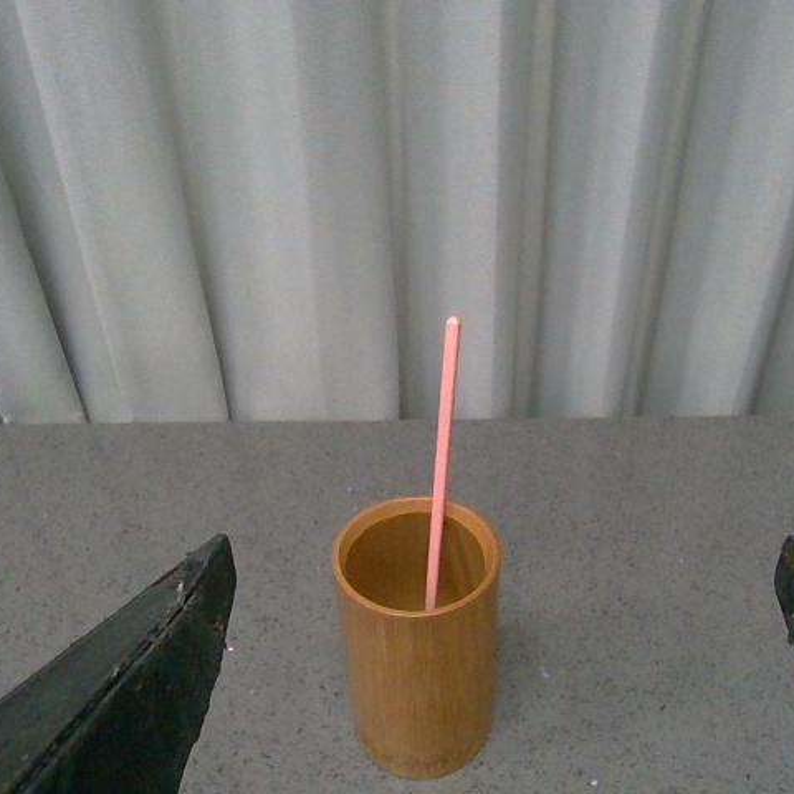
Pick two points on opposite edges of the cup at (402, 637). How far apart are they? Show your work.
Real size ≈ 7.2 cm
Opposite edges: (344, 637), (495, 637)
Apparent size = 495 - 344 = 151 px
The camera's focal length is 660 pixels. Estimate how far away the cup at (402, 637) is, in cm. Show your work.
Depth = focal length · real size / apparent size = 660 · 7.2 / 151 = 31.5 cm
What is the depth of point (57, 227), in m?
0.57
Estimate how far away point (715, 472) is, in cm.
58.3
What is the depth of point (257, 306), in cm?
61.4
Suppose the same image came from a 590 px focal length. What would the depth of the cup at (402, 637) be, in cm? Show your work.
Depth = focal length · real size / apparent size = 590 · 7.2 / 151 = 28.1 cm
